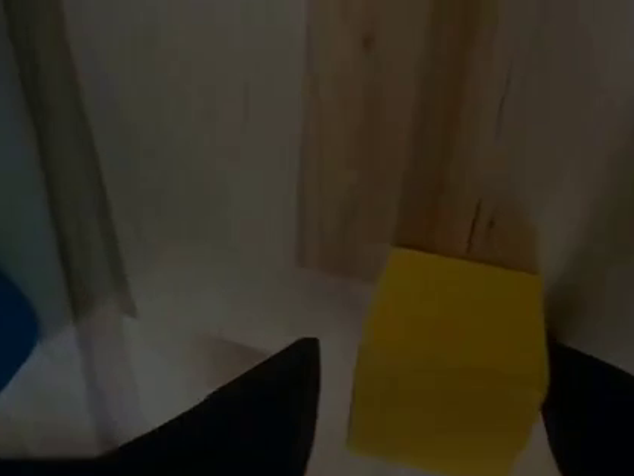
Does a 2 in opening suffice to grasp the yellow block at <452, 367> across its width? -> yep
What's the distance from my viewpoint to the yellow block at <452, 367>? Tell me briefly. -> That's 3.1 in.
